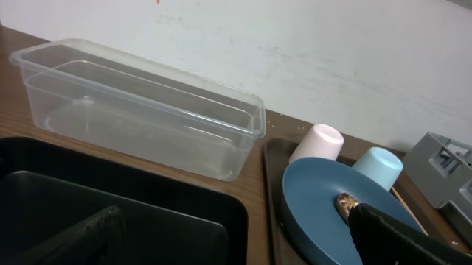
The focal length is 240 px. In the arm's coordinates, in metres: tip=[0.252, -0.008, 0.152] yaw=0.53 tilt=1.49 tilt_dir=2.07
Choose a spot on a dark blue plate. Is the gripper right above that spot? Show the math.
Dark blue plate: at (318, 177)
Where the gripper would land: below the image
Gap right in the image: about 0.185 m
Gap up in the image: about 0.229 m
Image right, in the arm's axes = (cos(yaw), sin(yaw)) = (cos(0.53), sin(0.53)) = (0.863, 0.506)
Image up, in the arm's axes = (-sin(yaw), cos(yaw)) = (-0.506, 0.863)
Move = gap right * image right + gap up * image up = 0.185 * (0.863, 0.506) + 0.229 * (-0.506, 0.863) = (0.044, 0.291) m
Goal = tip + move = (0.252, -0.008) + (0.044, 0.291) = (0.296, 0.283) m
Length of the move = sqrt(0.044^2 + 0.291^2) = 0.294 m
Lined up (within 0.02 m)? 0.294 >= 0.02, so no
